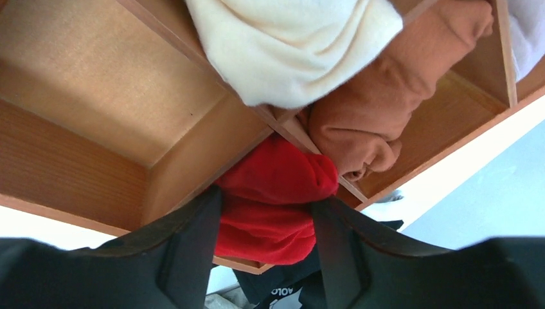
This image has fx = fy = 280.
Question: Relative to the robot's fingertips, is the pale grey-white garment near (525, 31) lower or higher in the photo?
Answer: The pale grey-white garment near (525, 31) is higher in the photo.

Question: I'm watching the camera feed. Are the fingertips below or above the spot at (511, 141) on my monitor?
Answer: The fingertips appear below the spot at (511, 141) in the shot.

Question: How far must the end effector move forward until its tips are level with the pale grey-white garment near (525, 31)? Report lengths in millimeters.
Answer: Roughly 23 mm ahead of the tips.

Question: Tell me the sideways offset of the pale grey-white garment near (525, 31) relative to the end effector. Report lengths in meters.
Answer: From here, 0.103 m right.

